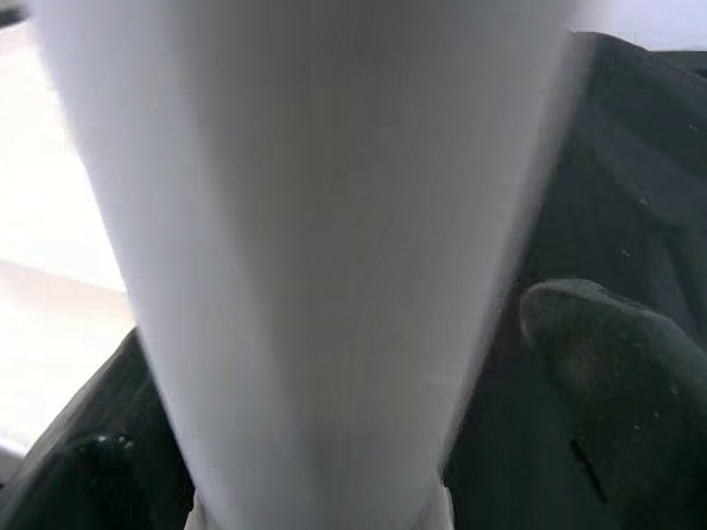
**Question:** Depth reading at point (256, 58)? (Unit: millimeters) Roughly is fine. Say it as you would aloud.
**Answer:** Eighty-six millimetres.

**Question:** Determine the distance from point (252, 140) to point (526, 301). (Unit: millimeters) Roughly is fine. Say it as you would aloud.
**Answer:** Sixty-five millimetres.

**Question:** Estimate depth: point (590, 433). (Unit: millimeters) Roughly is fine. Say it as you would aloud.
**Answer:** Seventy-five millimetres.

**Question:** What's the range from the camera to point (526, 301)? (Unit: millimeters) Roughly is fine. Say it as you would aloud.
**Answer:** One hundred one millimetres.

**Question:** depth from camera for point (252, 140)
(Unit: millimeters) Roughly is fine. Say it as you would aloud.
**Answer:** Ninety millimetres.

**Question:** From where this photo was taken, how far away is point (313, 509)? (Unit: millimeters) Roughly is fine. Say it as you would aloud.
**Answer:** Sixty-five millimetres.

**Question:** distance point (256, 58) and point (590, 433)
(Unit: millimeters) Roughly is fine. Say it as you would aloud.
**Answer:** Eighty-four millimetres.

